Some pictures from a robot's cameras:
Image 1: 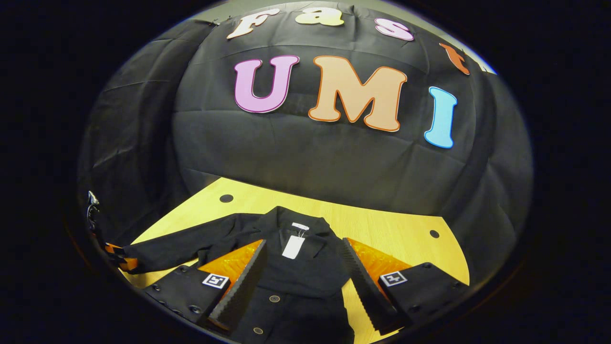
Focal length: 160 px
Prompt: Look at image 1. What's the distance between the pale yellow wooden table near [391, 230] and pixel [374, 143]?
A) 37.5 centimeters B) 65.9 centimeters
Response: A) 37.5 centimeters

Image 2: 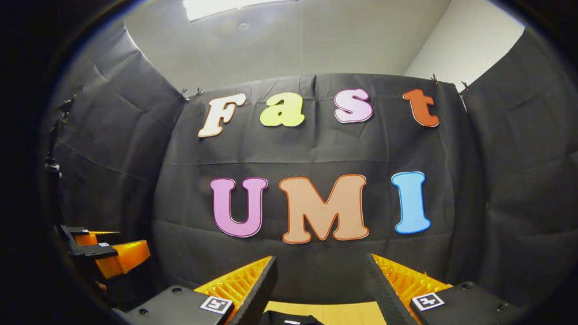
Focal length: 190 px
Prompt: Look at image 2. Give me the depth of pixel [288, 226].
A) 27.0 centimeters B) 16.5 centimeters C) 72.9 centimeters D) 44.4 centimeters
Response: C) 72.9 centimeters

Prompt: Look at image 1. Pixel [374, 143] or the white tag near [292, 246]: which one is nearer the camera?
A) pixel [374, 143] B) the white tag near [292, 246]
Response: B) the white tag near [292, 246]

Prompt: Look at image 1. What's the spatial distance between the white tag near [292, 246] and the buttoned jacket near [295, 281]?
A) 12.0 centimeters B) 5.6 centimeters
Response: A) 12.0 centimeters

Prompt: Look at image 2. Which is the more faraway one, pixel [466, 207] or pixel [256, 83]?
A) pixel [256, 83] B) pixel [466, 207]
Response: A) pixel [256, 83]

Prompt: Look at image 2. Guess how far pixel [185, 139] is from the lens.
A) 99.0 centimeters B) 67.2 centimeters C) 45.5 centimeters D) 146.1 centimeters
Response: A) 99.0 centimeters

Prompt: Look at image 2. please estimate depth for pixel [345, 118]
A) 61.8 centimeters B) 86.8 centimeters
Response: B) 86.8 centimeters

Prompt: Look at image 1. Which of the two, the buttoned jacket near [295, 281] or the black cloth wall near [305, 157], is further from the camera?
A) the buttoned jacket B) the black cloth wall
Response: B) the black cloth wall

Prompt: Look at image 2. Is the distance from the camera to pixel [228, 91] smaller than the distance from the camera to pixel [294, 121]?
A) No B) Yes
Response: A) No

